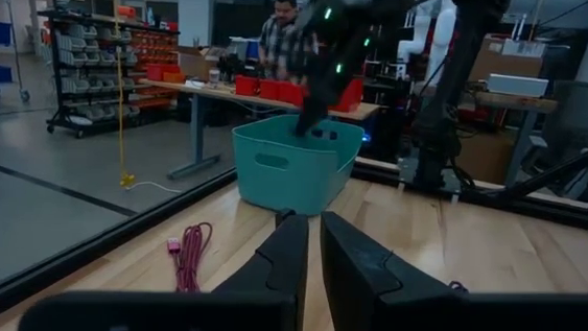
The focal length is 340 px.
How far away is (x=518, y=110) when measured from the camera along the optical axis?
1978 millimetres

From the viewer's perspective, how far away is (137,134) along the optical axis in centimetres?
401.3

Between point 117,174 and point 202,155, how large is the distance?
764mm

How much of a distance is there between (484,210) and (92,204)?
236.2 cm

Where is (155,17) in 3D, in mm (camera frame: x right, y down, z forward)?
(-1907, -2033, 4609)

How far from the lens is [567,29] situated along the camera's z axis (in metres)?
3.806

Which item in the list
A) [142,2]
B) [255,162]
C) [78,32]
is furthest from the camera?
[142,2]

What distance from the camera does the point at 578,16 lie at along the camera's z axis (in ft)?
12.310

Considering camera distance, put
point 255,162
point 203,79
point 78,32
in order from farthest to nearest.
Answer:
point 78,32 → point 203,79 → point 255,162

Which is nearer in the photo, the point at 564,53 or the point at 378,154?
the point at 378,154

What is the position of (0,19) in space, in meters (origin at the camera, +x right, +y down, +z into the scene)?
(-3.592, -1.789, 4.068)

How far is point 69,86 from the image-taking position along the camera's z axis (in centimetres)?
372.4

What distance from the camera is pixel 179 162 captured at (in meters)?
3.252

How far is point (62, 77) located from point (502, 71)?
4.191 meters

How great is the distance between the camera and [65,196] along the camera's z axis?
90.76 inches

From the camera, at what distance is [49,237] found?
1.830m

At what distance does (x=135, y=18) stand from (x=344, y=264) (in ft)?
16.450

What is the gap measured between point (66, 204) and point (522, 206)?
8.241ft

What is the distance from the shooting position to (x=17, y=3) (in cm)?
439.0

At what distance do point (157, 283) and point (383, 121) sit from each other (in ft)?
10.156

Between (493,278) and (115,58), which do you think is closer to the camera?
(493,278)

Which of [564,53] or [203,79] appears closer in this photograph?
[203,79]

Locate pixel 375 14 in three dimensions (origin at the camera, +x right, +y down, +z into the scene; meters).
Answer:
(0.128, -0.238, 0.534)
